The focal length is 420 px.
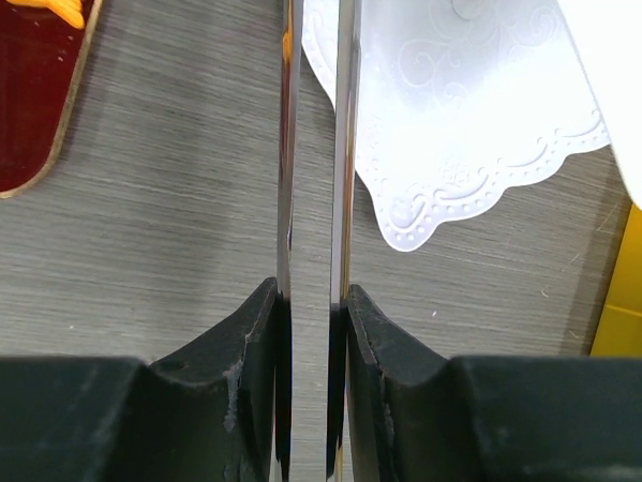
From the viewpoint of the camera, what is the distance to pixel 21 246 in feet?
0.68

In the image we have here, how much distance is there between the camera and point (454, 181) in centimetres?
26.6

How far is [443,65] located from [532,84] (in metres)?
0.07

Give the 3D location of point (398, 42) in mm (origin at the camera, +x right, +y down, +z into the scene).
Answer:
(47, -121, 254)

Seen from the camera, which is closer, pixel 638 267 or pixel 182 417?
pixel 182 417

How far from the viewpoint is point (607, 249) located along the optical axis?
1.083ft

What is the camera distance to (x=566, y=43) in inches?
11.31

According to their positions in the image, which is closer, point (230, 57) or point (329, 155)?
point (230, 57)

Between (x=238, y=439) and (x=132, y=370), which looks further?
(x=238, y=439)

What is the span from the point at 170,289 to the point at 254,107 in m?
0.11

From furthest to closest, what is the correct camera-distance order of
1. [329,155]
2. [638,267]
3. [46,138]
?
[638,267]
[329,155]
[46,138]

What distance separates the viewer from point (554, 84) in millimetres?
288

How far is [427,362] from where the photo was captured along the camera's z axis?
0.254ft

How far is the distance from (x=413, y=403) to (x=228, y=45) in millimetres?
231

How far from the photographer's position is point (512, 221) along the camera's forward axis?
0.30 meters

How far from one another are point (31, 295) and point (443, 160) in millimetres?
246

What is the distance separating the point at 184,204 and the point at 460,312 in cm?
19.7

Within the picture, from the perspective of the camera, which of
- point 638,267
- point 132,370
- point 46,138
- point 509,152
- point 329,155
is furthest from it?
point 638,267

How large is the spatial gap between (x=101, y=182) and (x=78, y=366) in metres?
0.21

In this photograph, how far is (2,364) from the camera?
0.110ft

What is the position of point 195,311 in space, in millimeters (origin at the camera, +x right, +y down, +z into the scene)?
(-71, 40, 238)

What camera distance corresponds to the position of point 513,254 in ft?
0.99

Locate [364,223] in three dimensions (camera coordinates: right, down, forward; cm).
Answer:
(2.8, -1.1, 26.5)
